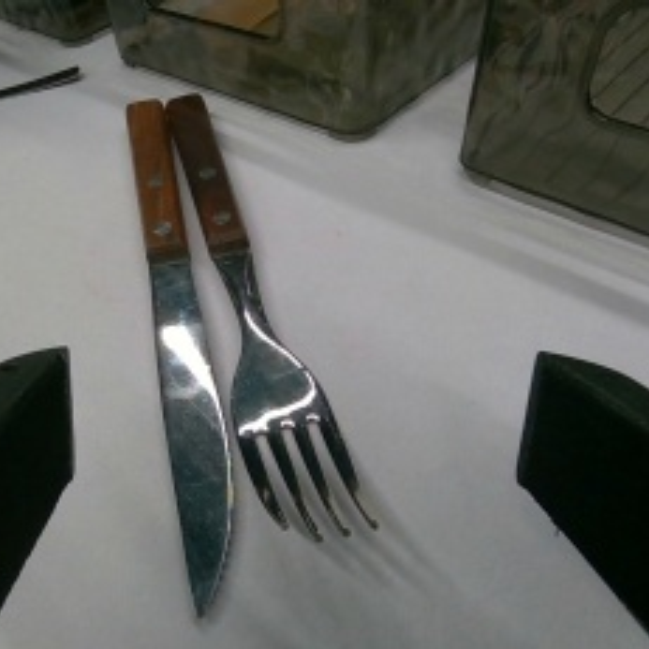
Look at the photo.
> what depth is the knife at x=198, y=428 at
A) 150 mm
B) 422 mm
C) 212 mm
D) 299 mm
A
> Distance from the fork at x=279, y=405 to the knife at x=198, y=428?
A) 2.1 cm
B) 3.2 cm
A
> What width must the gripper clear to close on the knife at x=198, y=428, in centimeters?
1.3 cm.
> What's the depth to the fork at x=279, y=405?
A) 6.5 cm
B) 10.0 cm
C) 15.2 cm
C
